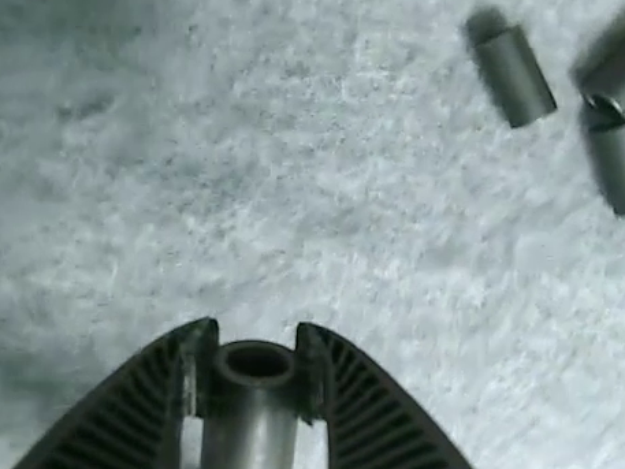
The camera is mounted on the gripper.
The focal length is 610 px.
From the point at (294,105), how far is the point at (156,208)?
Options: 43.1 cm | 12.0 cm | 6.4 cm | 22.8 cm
6.4 cm
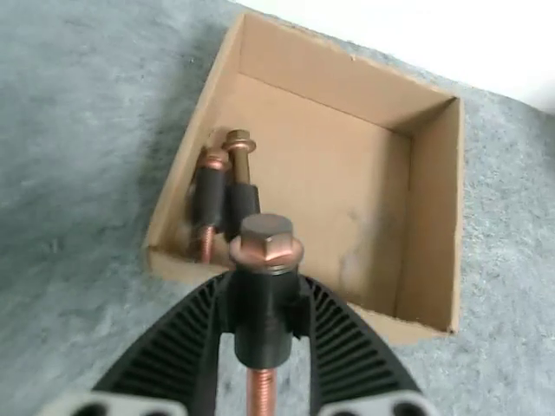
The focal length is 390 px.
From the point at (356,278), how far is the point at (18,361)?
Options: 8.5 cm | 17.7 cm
17.7 cm
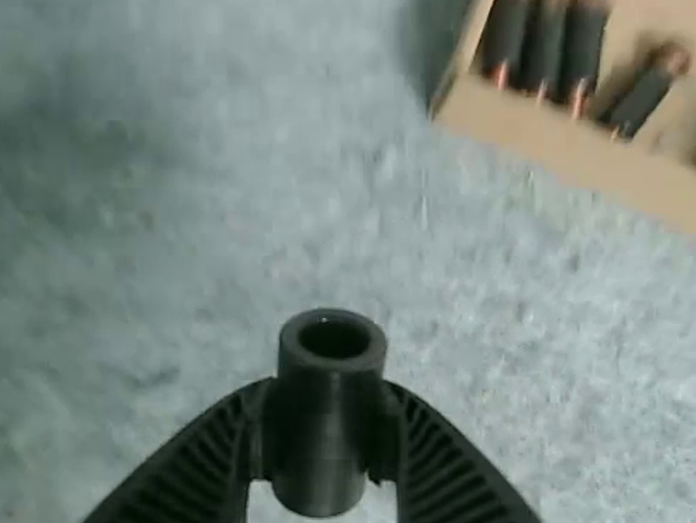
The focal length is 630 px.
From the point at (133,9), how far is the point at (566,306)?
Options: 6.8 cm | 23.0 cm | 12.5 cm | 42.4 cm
23.0 cm
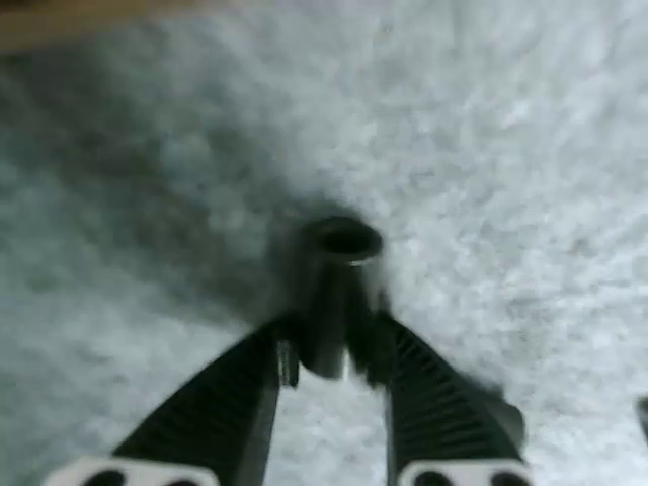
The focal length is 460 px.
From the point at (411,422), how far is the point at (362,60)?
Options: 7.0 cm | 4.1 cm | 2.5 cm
7.0 cm
